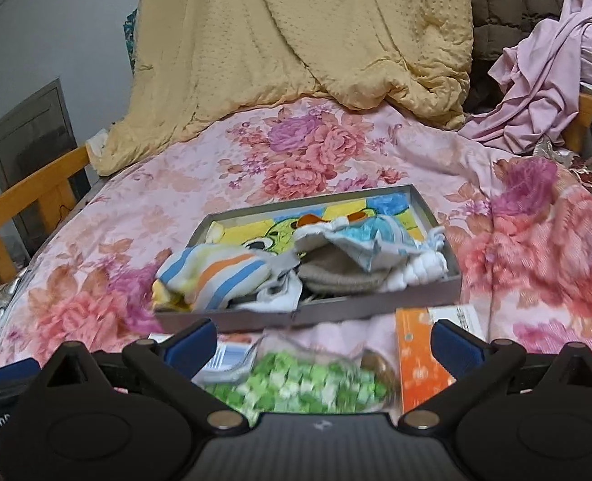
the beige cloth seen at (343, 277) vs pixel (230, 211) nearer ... The beige cloth seen at (343, 277)
